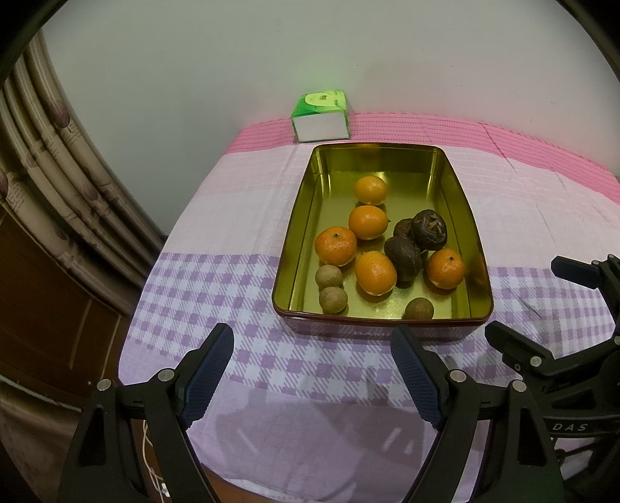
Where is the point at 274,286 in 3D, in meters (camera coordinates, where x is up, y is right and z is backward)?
(-0.020, -0.028, -0.185)

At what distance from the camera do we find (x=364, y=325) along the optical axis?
161mm

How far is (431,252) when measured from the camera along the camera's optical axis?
226 millimetres

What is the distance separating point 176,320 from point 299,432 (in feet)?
0.59

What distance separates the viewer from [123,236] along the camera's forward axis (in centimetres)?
77.4

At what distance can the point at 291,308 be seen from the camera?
220mm

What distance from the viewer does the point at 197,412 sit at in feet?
0.22

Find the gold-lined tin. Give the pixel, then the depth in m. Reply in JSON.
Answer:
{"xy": [475, 248], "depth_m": 0.177}

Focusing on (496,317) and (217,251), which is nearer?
(496,317)

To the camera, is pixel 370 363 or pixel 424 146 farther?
pixel 424 146

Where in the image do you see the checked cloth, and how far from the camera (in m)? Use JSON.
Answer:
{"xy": [217, 279], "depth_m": 0.258}

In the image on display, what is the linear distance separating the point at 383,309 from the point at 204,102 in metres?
0.60

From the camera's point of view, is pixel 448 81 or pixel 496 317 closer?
pixel 496 317

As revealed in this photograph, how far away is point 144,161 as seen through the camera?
0.63 meters

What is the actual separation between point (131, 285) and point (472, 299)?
118.0 cm

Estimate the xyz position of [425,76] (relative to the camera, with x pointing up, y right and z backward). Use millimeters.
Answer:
(377, 233, -332)

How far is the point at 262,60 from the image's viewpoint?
0.36 metres

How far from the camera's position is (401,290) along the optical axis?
0.21 m

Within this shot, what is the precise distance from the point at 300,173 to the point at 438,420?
34.3cm
